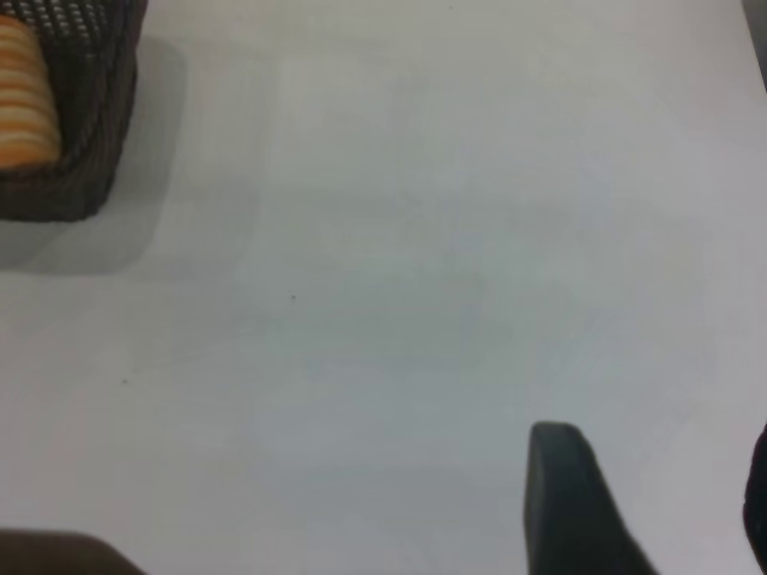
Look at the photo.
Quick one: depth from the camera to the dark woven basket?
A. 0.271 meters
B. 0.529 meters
B
